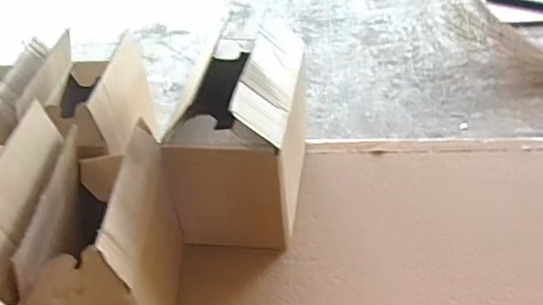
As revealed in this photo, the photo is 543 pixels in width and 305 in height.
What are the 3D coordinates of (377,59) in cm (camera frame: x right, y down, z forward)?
(49.6, -43.5, 255.9)

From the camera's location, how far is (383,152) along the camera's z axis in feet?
2.595

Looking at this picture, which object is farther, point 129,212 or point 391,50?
point 391,50

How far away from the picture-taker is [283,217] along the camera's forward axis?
632 millimetres

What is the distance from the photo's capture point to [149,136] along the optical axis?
58.3 centimetres

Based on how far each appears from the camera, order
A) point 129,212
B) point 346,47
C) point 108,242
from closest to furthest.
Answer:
point 108,242 < point 129,212 < point 346,47

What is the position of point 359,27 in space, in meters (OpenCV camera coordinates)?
(0.456, -0.648, 2.838)

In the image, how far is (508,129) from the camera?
81.78 inches

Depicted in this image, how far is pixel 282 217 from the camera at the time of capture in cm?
63.2

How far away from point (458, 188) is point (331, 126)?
141.2cm

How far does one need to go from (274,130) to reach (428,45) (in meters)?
2.260

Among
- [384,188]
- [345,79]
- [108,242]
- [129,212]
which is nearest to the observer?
[108,242]

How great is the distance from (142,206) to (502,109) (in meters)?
1.976

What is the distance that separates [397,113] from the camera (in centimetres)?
220.5

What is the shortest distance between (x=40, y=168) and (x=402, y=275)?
40.8cm

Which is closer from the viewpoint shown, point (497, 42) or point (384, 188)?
point (384, 188)

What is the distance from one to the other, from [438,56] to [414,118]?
0.545 meters

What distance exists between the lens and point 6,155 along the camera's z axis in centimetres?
48.8

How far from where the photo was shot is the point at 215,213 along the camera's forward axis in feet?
2.136

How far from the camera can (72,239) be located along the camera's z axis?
0.578m

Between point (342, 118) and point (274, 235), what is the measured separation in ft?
5.134

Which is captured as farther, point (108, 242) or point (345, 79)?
point (345, 79)

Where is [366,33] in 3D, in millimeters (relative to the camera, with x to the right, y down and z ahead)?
(482, -603, 2768)
